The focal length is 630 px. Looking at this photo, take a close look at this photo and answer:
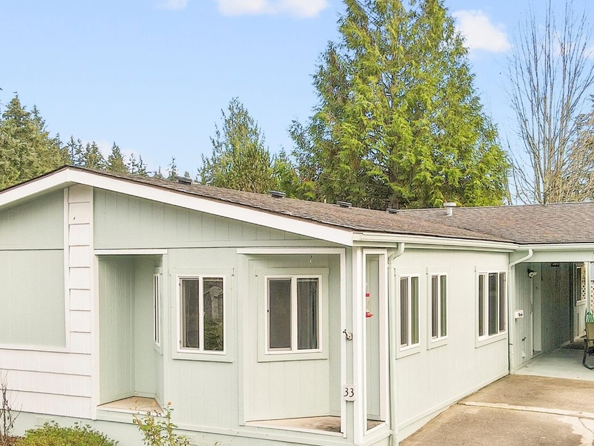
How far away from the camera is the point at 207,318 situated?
24.5ft

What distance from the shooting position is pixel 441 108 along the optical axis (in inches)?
958

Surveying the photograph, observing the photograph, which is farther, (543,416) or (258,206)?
(543,416)

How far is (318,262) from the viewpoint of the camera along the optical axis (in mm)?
7430

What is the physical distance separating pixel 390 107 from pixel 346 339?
18.8 m

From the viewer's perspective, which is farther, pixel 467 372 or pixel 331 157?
pixel 331 157

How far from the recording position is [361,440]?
6.60 meters

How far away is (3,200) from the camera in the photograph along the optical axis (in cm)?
853

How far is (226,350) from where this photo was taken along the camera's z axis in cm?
726

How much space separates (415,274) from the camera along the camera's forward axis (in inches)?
320

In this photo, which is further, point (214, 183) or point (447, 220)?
point (214, 183)

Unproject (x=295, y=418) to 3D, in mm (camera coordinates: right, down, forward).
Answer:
(-10, 2348, 7375)

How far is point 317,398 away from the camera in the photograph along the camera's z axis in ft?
24.3

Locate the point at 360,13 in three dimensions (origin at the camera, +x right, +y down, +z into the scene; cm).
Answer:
(257, -836, 2565)

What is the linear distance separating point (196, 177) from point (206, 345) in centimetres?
1815

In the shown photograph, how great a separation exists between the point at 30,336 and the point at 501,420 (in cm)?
661

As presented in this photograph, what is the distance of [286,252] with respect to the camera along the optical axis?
22.7 ft

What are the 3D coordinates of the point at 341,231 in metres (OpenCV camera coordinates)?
(0.46, 0.10, 6.46)

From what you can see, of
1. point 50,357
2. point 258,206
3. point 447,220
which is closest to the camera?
point 258,206

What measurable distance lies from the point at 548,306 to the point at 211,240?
10149 mm

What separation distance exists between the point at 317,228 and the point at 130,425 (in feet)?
11.9

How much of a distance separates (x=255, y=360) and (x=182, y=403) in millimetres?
1114

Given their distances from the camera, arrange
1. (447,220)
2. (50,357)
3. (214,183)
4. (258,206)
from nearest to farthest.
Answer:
(258,206) < (50,357) < (447,220) < (214,183)
